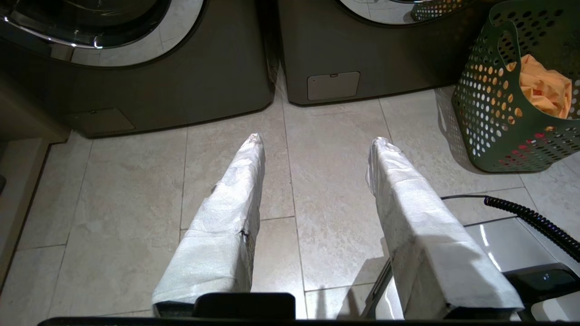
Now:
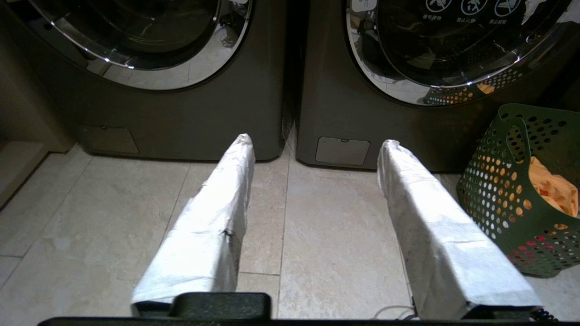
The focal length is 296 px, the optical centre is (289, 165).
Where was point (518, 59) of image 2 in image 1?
out of view
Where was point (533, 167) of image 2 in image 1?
[527, 67]
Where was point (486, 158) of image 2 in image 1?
[479, 68]
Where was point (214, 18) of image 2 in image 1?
out of view
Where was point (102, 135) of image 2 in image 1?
[94, 118]
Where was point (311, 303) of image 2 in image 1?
[327, 234]
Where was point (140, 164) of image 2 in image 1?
[140, 138]
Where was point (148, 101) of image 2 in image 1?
[129, 77]
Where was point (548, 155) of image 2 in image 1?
[543, 49]
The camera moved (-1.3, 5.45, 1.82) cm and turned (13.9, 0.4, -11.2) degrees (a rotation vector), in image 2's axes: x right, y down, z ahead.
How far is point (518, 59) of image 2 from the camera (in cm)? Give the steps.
Same point in image 1: out of view, so can't triangulate
Depth by eye ≈ 70.4 cm
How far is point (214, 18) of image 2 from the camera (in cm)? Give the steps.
Same point in image 1: out of view, so can't triangulate
Depth by eye ≈ 64.2 cm
